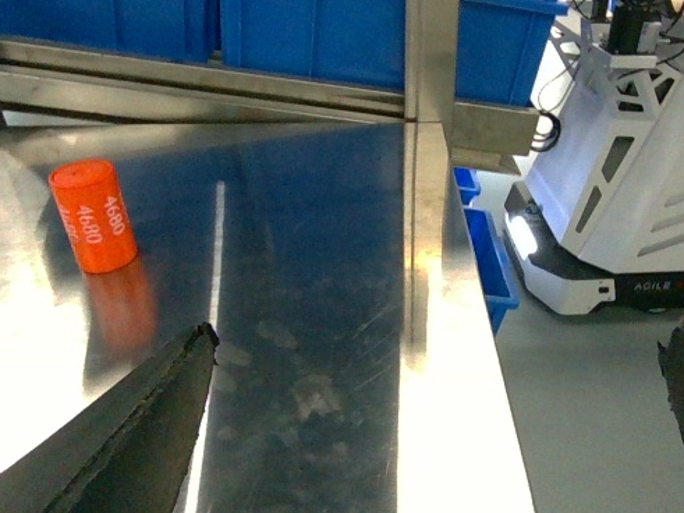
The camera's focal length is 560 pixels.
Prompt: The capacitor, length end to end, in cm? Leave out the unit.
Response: 9.3

